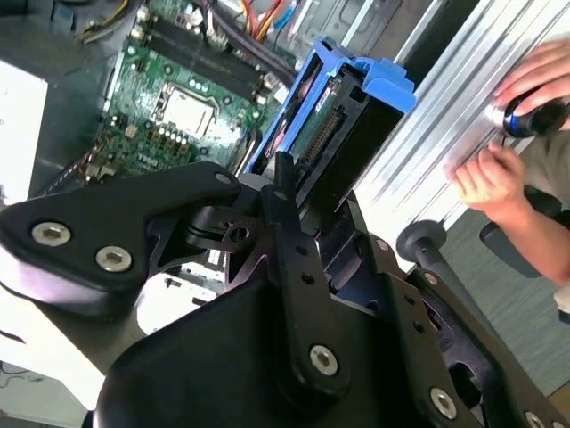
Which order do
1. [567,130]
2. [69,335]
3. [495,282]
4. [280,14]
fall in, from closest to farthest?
[69,335] → [280,14] → [567,130] → [495,282]

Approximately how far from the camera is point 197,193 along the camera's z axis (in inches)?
3.88

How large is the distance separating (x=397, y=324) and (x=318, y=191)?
0.227 feet

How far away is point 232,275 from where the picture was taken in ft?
0.365

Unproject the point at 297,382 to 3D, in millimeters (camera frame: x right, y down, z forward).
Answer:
(2, 29, 60)

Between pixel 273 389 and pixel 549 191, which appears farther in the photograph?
pixel 549 191

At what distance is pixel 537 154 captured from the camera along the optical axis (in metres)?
0.660

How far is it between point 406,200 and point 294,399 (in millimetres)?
506

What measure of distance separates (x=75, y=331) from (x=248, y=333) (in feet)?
0.105

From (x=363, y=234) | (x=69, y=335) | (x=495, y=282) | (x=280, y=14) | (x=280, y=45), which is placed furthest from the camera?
(x=495, y=282)

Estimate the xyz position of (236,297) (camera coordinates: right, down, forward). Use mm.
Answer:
(-11, 19, 78)

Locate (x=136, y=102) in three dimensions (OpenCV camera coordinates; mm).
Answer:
(-179, -133, 426)

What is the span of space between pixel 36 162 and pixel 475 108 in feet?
1.658

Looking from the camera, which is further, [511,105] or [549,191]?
[549,191]

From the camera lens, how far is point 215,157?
1.535 feet

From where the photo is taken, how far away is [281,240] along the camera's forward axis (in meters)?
0.093

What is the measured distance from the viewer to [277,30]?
1.133 ft

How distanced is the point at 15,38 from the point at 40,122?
8.4 cm

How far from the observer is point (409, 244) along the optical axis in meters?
0.562

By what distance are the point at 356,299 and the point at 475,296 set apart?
206.8 centimetres

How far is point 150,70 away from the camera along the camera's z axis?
1.336ft

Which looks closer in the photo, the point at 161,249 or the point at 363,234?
the point at 161,249

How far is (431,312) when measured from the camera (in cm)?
11.2
